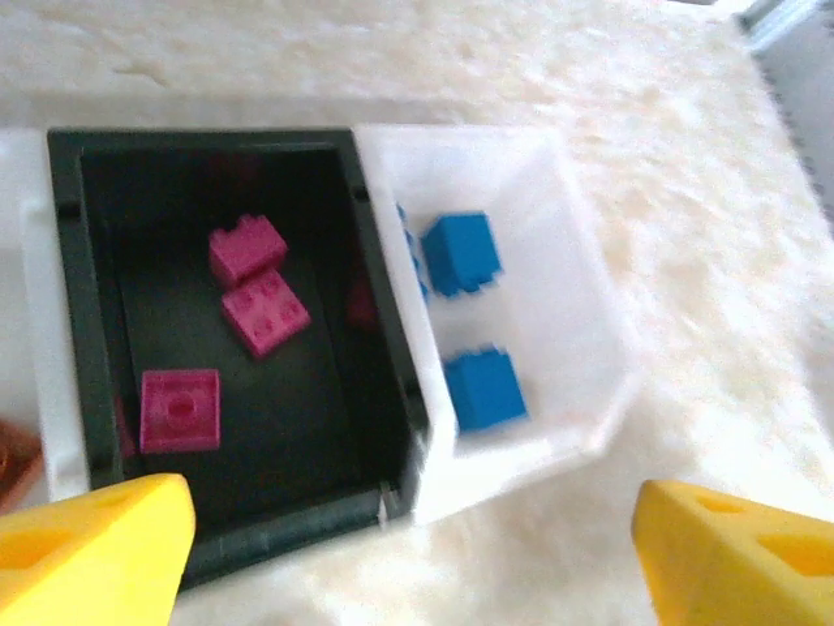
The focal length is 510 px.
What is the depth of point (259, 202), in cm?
26.0
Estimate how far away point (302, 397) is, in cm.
26.8
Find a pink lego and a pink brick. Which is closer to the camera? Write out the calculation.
Pink lego: pixel (180, 398), depth: about 22.7 cm
Pink brick: pixel (265, 312), depth: about 25.4 cm
Depths: 22.7 < 25.4
Answer: pink lego
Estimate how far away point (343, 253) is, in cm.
24.3
